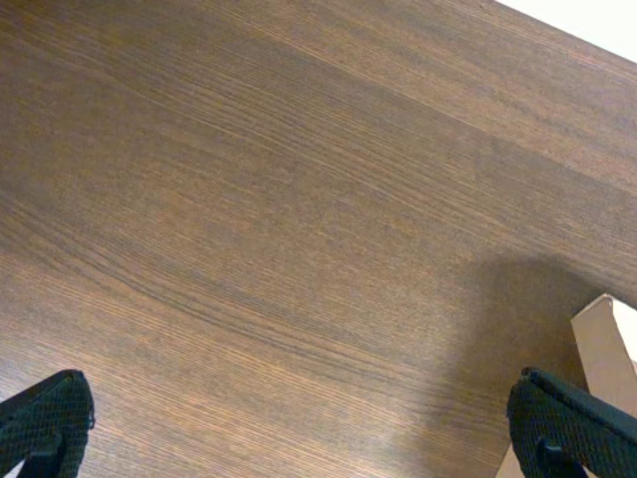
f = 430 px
- How far away from the viewer does pixel (412, 310) sit? In m, please. No need to be exact. Return JSON.
- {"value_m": 0.39}
- How far away does pixel (262, 383) sit from the point where this was shot? In m, please. No need to be exact. Return JSON.
- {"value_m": 0.36}
- Which one is closer up, pixel (15, 436) or pixel (252, 146)? Return JSON.
- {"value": "pixel (15, 436)"}
- How much distance separates the camera from pixel (616, 275)? In m, please. No need to be exact. Return JSON.
- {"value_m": 0.42}
- How far off is pixel (41, 238) from whoever took this picture? In m, please. No need to be exact. Return JSON.
- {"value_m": 0.35}
- Quick sanity check: pixel (238, 82) more than 0.2 meters out from the camera? Return JSON.
- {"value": true}
- Determine the distance from pixel (616, 275) to pixel (262, 383). In m, please. No need to be exact. Return JSON.
- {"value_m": 0.35}
- How far is pixel (41, 238) away from pixel (412, 310)? In m, please. No need to be exact. Return JSON.
- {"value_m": 0.32}
